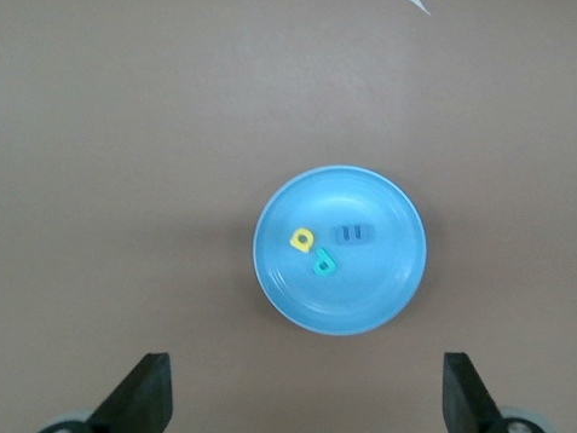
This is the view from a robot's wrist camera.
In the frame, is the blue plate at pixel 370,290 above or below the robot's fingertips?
In the frame, the blue plate at pixel 370,290 is above the robot's fingertips.
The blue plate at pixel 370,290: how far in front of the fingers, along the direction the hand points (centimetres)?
38.7 cm in the pointing direction.
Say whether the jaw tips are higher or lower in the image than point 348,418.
The jaw tips are higher in the image.
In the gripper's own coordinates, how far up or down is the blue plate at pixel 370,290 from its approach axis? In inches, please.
It's 3.8 in down.
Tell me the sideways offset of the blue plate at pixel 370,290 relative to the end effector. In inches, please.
That's 1.9 in to the right.
